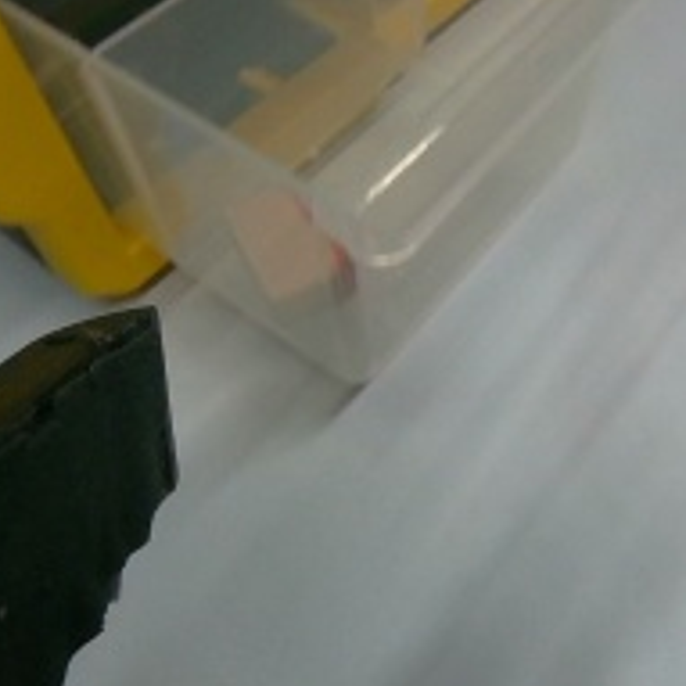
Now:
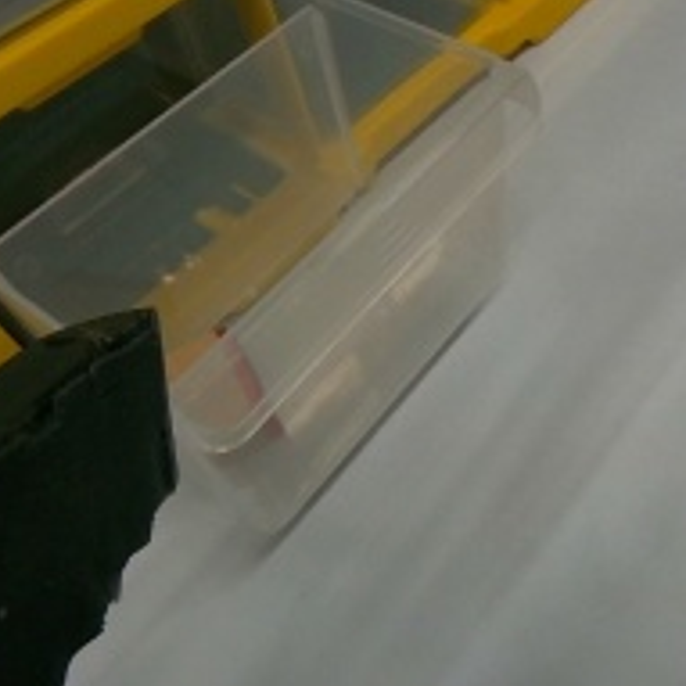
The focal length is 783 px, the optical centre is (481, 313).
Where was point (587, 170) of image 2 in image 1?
[633, 64]
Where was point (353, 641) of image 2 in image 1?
[432, 494]
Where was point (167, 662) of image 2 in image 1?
[240, 513]
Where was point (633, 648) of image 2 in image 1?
out of view
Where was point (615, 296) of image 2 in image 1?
[669, 184]
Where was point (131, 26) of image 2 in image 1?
out of view
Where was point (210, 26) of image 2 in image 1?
out of view
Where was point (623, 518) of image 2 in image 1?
out of view
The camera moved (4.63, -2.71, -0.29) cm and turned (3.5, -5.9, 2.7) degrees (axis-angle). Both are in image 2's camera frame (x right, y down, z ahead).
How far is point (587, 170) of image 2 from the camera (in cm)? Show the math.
Same point in image 1: (633, 64)
Lens distortion: small
Without the rotation = (633, 64) rotated by (-3.5, 5.9, -2.7) degrees = (704, 102)
Parallax in x = 704 - 587 = 117 px
Pixels from centre = 704 - 481 = 223 px
Depth = (focal length * move right - pixels from centre * move ahead) / parallax = (783 * 4.63 - 223 * (-0.29)) / 117 = (3625.29 - (-64.67)) / 117 = 3689.96 / 117 = 31.5 cm
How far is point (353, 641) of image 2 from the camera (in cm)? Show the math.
Same point in image 1: (432, 494)
Lens distortion: small
Without the rotation = (432, 494) rotated by (-3.5, 5.9, -2.7) degrees = (522, 545)
Parallax in x = 522 - 353 = 169 px
Pixels from centre = 522 - 481 = 41 px
Depth = (focal length * move right - pixels from centre * move ahead) / parallax = (783 * 4.63 - 41 * (-0.29)) / 169 = (3625.29 - (-11.89)) / 169 = 3637.18 / 169 = 21.5 cm
